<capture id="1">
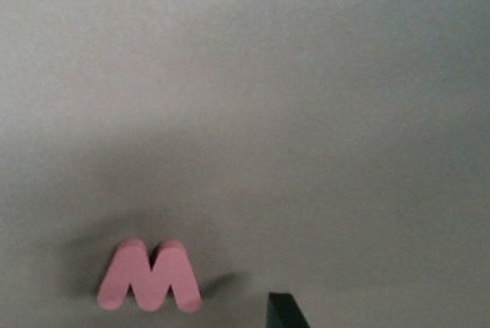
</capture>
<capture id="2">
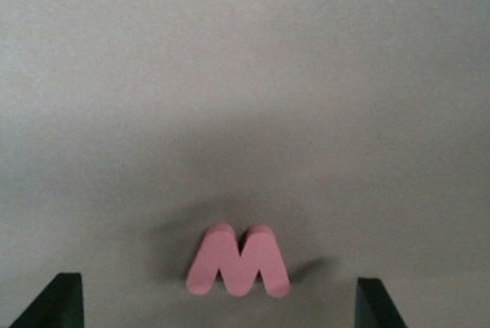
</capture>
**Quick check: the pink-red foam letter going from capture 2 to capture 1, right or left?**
left

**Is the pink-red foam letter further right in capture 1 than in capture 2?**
no

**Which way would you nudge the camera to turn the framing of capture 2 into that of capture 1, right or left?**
right

